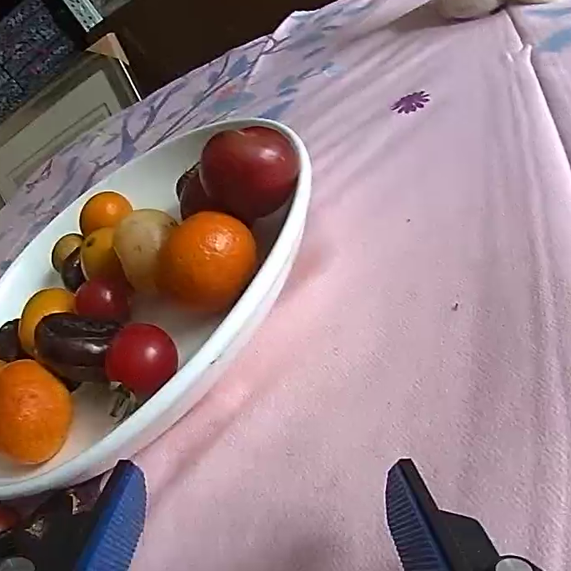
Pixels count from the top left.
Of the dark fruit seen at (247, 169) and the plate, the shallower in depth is the dark fruit.
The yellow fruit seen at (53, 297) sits 265 millimeters from the camera.
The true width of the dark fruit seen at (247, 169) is 42 millimeters.
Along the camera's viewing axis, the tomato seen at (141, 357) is 192 millimeters out.
